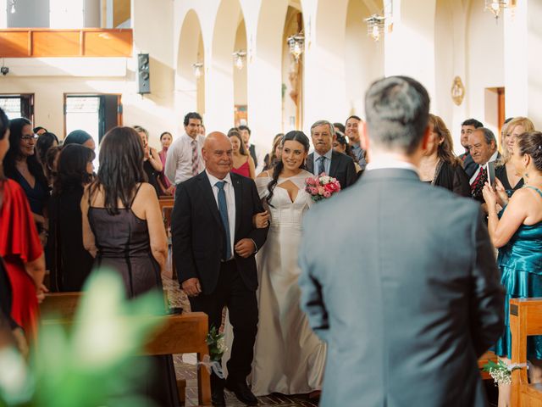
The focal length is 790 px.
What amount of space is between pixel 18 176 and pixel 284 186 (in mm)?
1882

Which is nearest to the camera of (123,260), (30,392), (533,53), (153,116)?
(30,392)

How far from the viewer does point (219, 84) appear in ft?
60.9

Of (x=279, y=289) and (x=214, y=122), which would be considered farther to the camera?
(x=214, y=122)

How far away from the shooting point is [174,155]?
9586mm

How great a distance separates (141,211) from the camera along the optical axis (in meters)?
4.00

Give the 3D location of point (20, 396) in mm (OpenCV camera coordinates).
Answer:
(-898, 691, 2818)

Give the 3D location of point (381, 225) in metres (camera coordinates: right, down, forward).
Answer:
(0.28, 0.06, 2.00)

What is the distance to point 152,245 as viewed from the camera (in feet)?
13.3

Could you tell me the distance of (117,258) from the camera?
4086mm

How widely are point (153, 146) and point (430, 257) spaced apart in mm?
21047

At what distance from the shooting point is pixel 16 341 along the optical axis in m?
2.68

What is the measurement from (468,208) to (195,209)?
3.13m

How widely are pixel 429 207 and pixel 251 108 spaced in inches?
519

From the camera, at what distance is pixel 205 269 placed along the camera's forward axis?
16.1 ft

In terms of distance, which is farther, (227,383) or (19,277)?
(227,383)

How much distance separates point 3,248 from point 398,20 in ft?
23.4

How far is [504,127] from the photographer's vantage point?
6078 mm

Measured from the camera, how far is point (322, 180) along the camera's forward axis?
5180mm

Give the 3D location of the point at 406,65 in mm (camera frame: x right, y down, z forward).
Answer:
(1558, -1588, 9062)

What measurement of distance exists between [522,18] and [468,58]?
24.3 ft

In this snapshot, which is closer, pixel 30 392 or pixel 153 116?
pixel 30 392

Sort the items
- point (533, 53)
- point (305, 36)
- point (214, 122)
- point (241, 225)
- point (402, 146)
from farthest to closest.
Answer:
point (214, 122)
point (305, 36)
point (533, 53)
point (241, 225)
point (402, 146)
